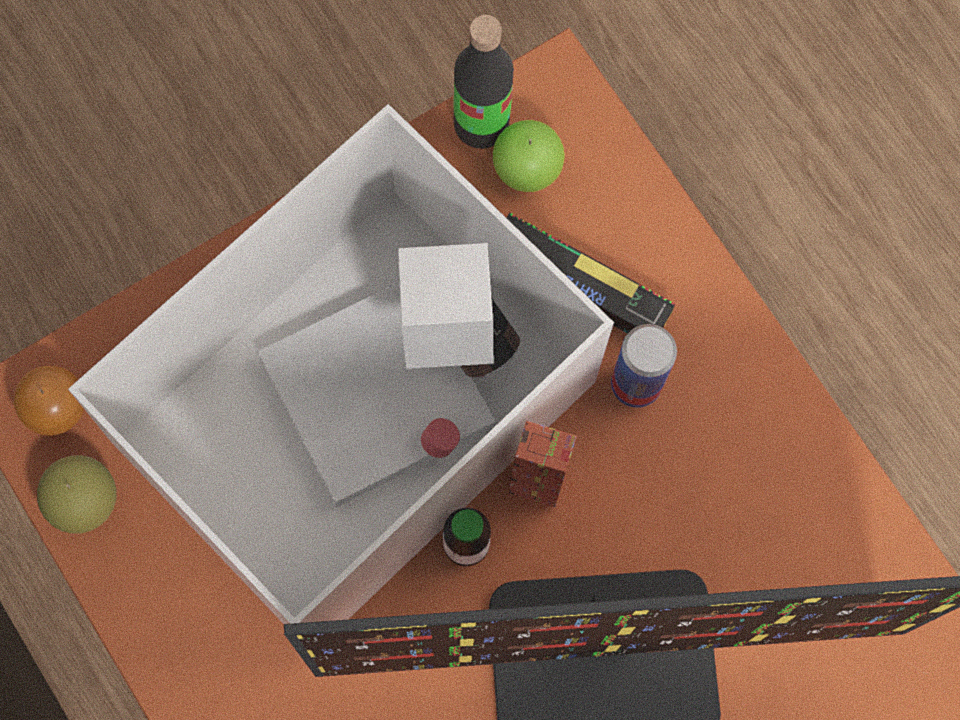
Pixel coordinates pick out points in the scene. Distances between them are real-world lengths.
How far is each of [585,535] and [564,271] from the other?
0.890 ft

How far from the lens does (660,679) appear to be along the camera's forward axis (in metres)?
1.818

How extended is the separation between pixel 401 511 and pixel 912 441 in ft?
3.164

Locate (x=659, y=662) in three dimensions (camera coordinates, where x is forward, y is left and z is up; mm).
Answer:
(1822, -178, -299)

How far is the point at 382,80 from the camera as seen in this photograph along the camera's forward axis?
2.676m

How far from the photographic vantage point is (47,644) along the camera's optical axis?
2457 millimetres

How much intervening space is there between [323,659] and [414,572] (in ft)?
0.912

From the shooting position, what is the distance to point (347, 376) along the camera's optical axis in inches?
73.70

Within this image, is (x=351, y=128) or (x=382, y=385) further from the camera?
(x=351, y=128)

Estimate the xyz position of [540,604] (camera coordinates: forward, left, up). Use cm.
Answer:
(183.5, -6.0, -24.4)

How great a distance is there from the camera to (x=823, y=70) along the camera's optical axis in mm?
2692

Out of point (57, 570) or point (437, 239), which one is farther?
point (57, 570)

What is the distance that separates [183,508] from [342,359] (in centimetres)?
29.7

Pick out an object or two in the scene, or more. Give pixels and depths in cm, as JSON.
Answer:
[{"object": "bottle", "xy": [482, 86], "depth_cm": 182.5}, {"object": "box", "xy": [446, 305], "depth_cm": 167.9}]

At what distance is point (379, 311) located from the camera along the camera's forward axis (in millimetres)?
1891

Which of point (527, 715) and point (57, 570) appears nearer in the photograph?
point (527, 715)

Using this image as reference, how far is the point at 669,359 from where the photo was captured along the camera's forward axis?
1.774 metres

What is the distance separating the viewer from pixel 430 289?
1.686 metres
